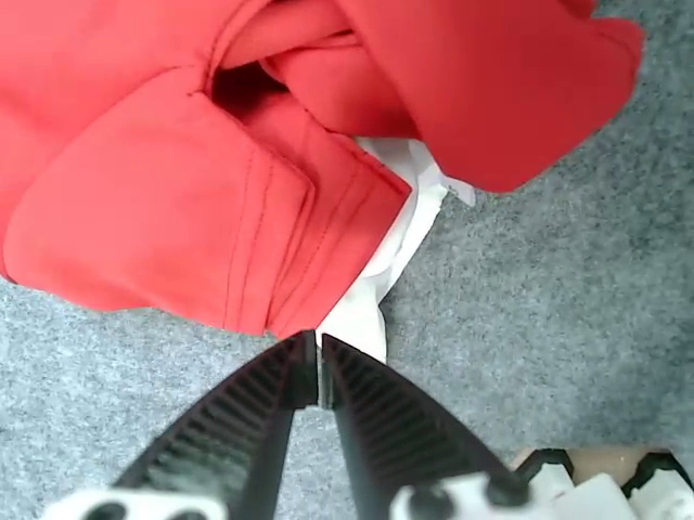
Camera-to-surface at column 187, row 282 range? Reply in plain English.
Answer: That's 18.4 centimetres.
What's the z-distance of the surface at column 427, row 50 from the camera? Reply in plain English.
Answer: Its depth is about 11.3 centimetres.
The surface at column 310, row 164 and the surface at column 214, row 451: which is further from the camera? Reply in plain English.
Answer: It's the surface at column 310, row 164.
